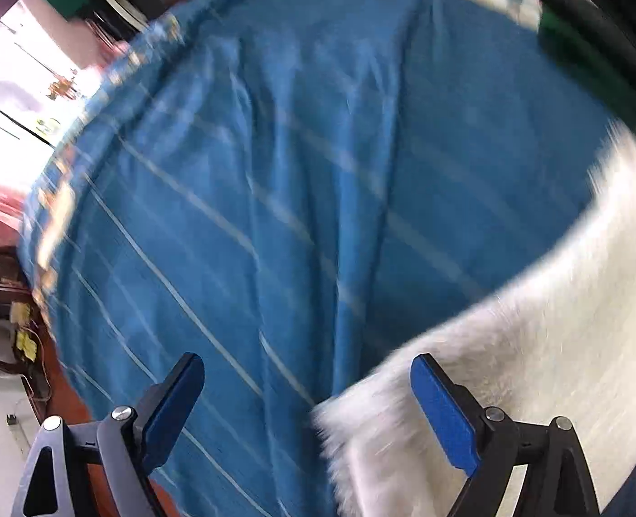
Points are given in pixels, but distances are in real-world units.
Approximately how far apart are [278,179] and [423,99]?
0.474 feet

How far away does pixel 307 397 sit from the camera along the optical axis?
15.7 centimetres

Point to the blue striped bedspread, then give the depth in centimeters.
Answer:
(257, 195), 19.6 centimeters

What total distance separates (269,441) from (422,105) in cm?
27.8

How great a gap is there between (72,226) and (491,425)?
385mm

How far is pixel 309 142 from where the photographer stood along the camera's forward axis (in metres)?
0.20

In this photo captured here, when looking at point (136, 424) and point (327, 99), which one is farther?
point (327, 99)

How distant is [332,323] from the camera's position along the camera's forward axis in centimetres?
16.9

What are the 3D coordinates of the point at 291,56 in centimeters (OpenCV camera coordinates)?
(-2.4, -21.1, 23.6)

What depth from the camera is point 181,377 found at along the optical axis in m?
0.09

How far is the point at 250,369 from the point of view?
0.17m

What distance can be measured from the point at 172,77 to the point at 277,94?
0.17m

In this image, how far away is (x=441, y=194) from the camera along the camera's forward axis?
18.0cm

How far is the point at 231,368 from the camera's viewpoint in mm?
169

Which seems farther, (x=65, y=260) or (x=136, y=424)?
(x=65, y=260)

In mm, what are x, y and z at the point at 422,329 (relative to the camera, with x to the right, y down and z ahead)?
(65, 43, 161)

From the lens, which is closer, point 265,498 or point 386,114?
point 265,498

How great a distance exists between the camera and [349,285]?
0.560ft

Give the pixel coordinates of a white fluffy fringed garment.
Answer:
(529,354)
